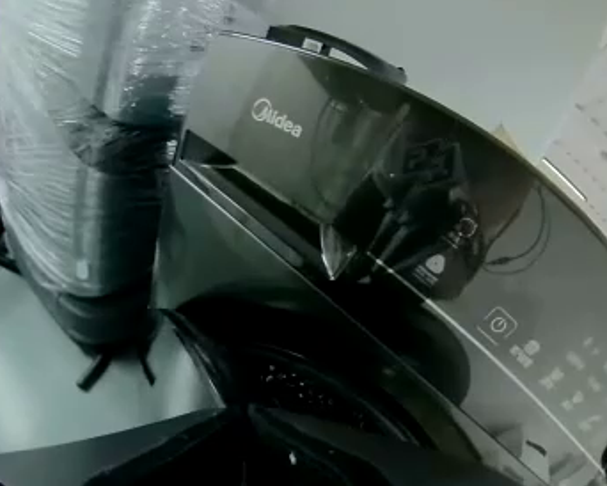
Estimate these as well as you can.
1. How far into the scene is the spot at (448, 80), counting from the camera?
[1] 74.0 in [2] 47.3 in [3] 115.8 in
[2] 47.3 in
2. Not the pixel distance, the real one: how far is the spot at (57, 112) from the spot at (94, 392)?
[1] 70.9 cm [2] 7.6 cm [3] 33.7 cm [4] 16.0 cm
[1] 70.9 cm
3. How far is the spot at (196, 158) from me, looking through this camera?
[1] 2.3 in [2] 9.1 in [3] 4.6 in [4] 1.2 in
[2] 9.1 in
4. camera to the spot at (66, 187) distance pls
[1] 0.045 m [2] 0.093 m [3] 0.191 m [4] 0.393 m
[4] 0.393 m
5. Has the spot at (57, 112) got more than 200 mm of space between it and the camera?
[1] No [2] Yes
[2] Yes
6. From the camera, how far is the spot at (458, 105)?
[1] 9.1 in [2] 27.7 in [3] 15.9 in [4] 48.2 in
[4] 48.2 in
